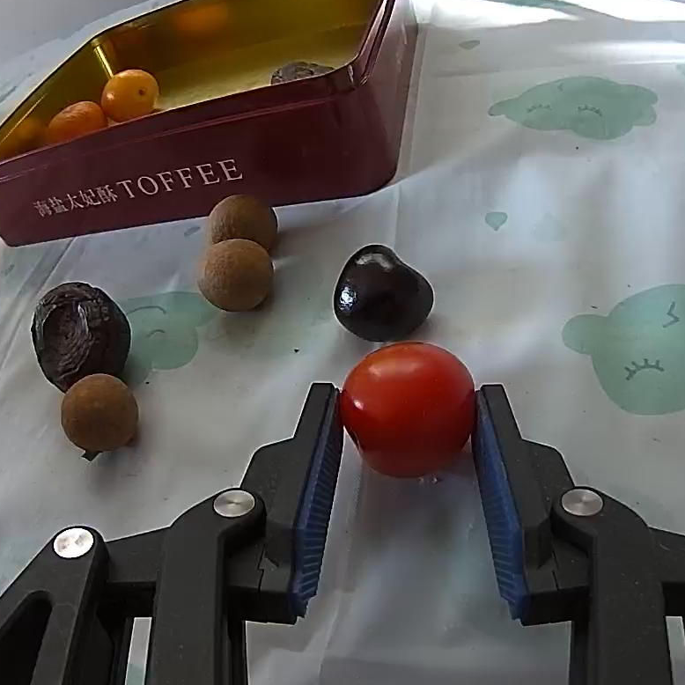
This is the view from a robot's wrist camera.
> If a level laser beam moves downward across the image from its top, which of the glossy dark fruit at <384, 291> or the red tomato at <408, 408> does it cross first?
the glossy dark fruit
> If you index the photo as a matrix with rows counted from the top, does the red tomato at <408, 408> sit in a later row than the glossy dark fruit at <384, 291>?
yes
